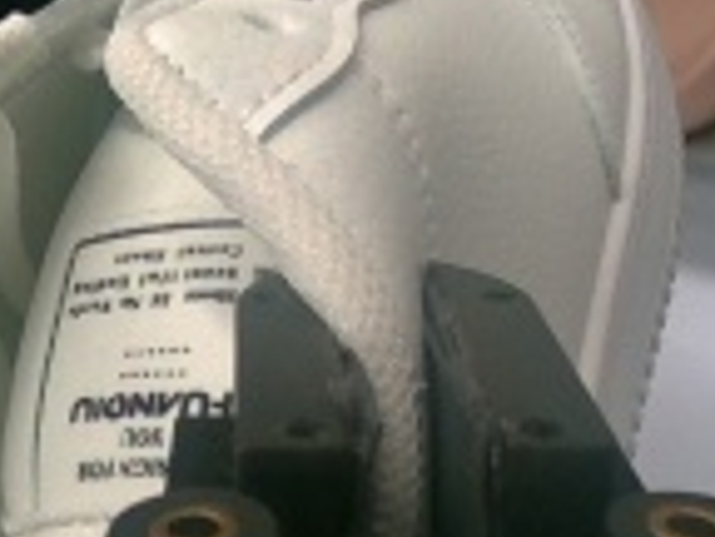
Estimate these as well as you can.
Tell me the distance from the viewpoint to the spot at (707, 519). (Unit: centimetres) 7.3cm from the camera.
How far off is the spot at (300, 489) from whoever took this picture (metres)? That's 0.078m.
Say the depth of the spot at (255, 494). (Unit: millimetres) The depth is 78mm.
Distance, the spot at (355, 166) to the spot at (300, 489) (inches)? They're about 1.7in apart.
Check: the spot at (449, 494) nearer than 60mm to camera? no
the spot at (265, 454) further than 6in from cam no
